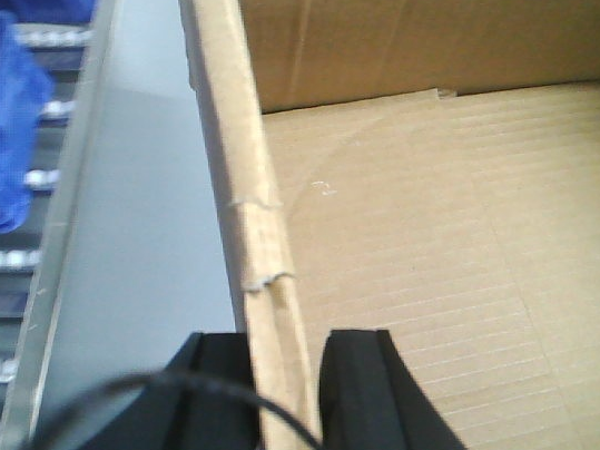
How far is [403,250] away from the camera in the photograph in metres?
0.316

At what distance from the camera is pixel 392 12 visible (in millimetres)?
286

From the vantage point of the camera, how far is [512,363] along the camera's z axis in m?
0.297

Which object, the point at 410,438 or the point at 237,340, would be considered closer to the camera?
the point at 410,438

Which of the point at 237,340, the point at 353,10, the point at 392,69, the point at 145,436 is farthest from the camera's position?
the point at 392,69

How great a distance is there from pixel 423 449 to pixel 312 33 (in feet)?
0.816

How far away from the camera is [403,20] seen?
294 millimetres

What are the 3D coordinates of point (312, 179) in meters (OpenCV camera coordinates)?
(0.007, -0.027, 0.329)

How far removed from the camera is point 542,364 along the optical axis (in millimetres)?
299

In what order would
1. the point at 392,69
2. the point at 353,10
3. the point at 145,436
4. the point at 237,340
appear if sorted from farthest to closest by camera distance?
1. the point at 392,69
2. the point at 353,10
3. the point at 237,340
4. the point at 145,436

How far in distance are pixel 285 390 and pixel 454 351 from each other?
0.227 meters

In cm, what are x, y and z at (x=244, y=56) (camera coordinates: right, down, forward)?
(-1.0, -3.2, 10.3)

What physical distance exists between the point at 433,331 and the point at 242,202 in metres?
0.227

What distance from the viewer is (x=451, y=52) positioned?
0.327m

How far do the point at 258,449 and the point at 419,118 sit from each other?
301 millimetres

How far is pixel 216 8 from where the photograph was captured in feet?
0.337

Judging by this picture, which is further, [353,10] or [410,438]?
[353,10]

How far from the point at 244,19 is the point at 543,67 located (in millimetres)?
204

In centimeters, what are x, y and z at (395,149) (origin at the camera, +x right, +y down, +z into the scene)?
(5.9, -4.7, 34.3)

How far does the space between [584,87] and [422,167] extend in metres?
0.137

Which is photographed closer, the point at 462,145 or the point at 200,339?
the point at 200,339

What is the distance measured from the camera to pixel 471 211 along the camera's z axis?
1.091 feet

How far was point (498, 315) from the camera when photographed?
306mm
